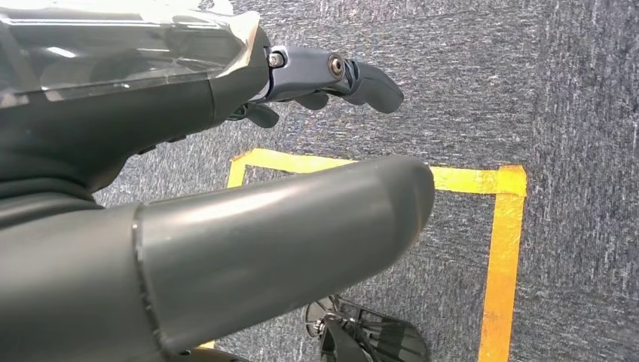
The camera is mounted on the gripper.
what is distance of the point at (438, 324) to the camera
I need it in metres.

approximately 0.439 m

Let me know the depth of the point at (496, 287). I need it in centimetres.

approximately 41.9 cm

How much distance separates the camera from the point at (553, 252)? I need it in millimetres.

approximately 401 mm

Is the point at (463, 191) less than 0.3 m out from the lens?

nope

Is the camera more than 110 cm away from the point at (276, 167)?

nope

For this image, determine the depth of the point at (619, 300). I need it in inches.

approximately 14.7 in

